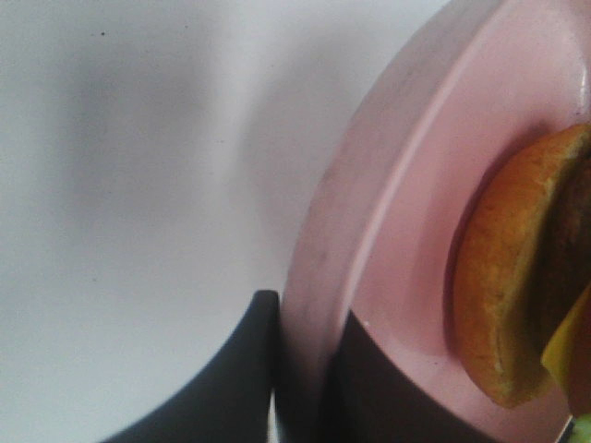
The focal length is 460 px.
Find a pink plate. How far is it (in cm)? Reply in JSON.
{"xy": [398, 213], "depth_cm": 13.1}
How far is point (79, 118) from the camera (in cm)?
14.2
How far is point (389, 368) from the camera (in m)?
0.083
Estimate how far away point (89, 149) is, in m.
0.145
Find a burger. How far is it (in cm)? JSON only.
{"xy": [503, 287], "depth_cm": 13.9}
